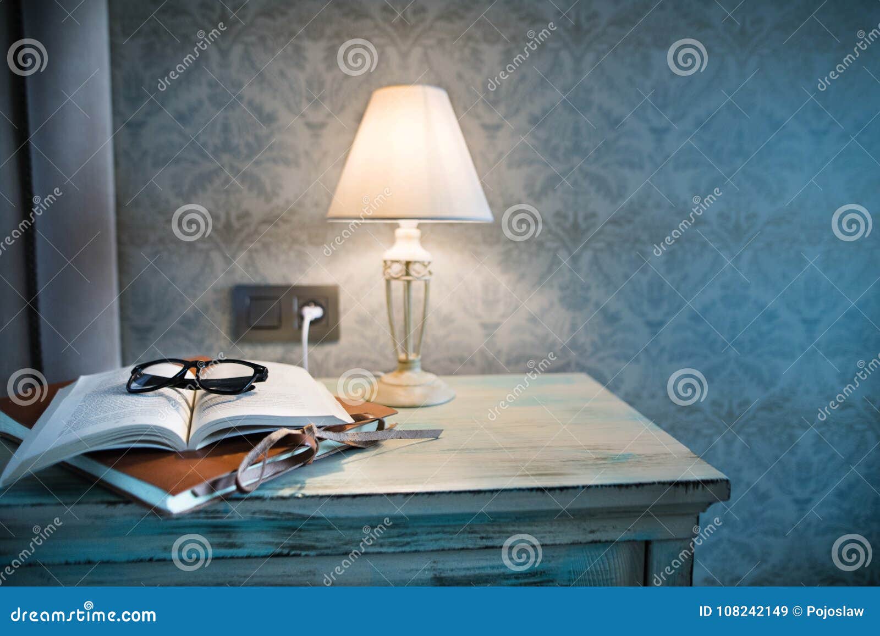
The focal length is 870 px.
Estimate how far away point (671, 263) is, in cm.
121.5
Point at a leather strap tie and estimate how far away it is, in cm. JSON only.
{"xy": [311, 447], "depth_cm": 81.1}
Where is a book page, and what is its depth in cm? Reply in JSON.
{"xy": [269, 402], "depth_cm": 84.0}
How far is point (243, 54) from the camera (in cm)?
112.6
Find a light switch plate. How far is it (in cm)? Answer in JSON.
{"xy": [284, 312], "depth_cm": 117.5}
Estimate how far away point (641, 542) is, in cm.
82.5
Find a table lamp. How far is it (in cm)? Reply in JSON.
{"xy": [409, 198], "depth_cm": 95.5}
